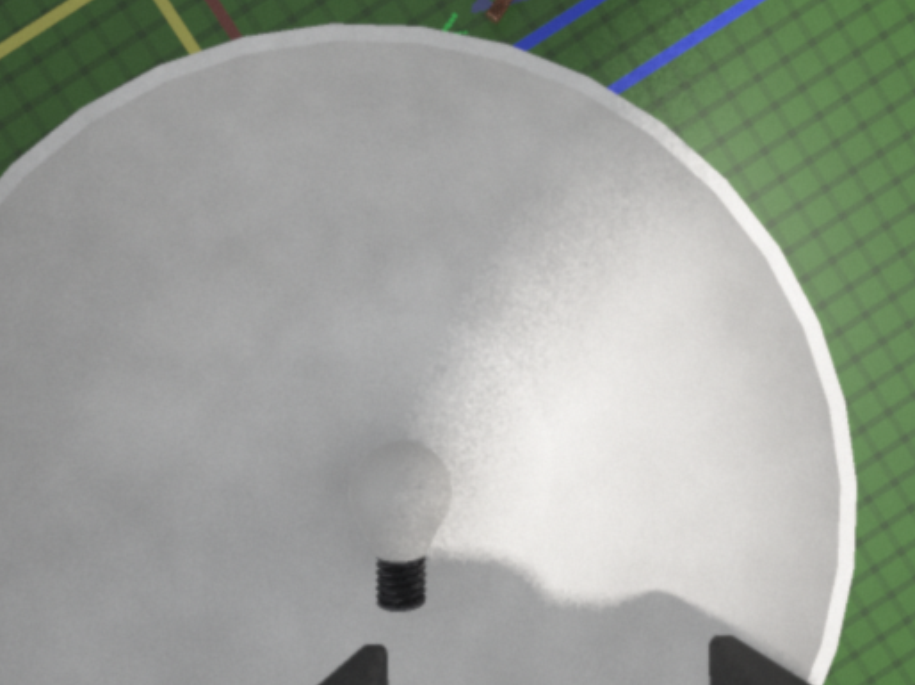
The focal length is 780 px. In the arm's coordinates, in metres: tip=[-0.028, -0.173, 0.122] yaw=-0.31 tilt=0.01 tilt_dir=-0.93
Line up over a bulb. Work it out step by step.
Bulb: pixel (401, 516)
Where the gripper would land: (534, 588)
Gap right in the image ≈ -0.030 m
Gap up in the image ≈ 0.025 m
Image right, in the arm's axes = (cos(yaw), sin(yaw)) = (cos(-0.31), sin(-0.31)) = (0.952, -0.305)
Image up, in the arm's axes = (-sin(yaw), cos(yaw)) = (0.305, 0.952)
Move = gap right × image right + gap up × image up = -0.030 × (0.952, -0.305) + 0.025 × (0.305, 0.952) = (-0.021, 0.033) m
New position = tip + move = (-0.028, -0.173) + (-0.021, 0.033) = (-0.049, -0.140) m
Length of the move = √((-0.021)² + 0.033²) = 0.039 m
Lined up before moving (within 0.02 m)? 0.039 ≥ 0.02, so no
